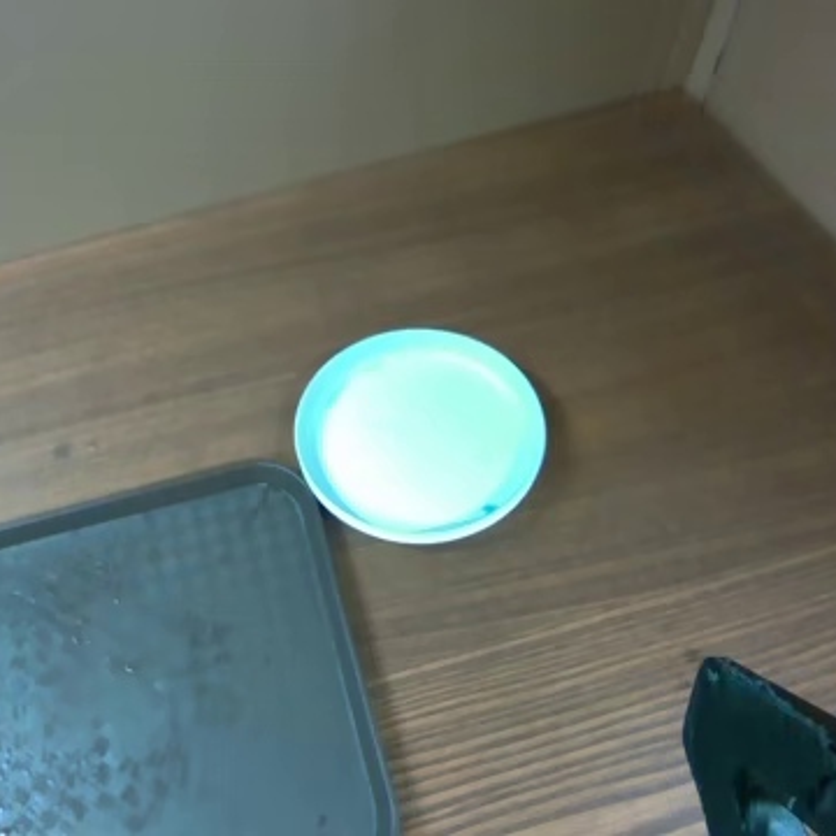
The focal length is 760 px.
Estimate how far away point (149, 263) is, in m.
0.742
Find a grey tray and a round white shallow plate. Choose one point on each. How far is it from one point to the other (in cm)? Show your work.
Grey tray: pixel (133, 616), depth ≈ 53.3 cm
Round white shallow plate: pixel (416, 414), depth ≈ 59.6 cm
Offset across the image ≈ 25.2 cm
Depth offset = 59.6 - 53.3 = 6.3 cm
Distance = √(offset across the image² + depth offset²) = √(25.2² + 6.3²) = 26.0 cm
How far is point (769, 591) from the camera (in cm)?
49.6
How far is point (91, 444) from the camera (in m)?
0.625
